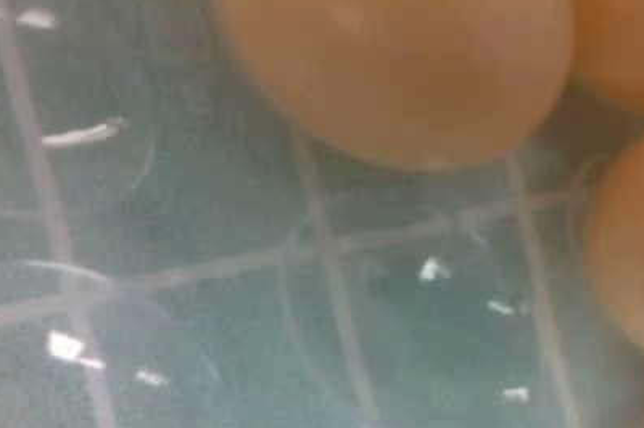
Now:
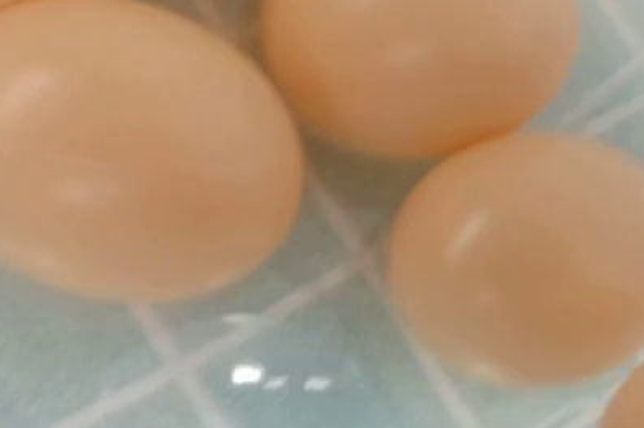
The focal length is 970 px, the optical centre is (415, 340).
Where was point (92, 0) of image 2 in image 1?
out of view
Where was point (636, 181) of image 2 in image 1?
out of view
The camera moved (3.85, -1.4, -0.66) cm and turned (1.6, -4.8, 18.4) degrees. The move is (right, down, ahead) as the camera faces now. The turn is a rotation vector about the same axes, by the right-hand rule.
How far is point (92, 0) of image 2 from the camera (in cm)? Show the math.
Match in image 1: out of view, so can't triangulate
Estimated depth ≈ 14.1 cm
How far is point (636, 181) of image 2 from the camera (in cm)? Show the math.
Match in image 1: out of view, so can't triangulate
Estimated depth ≈ 15.9 cm
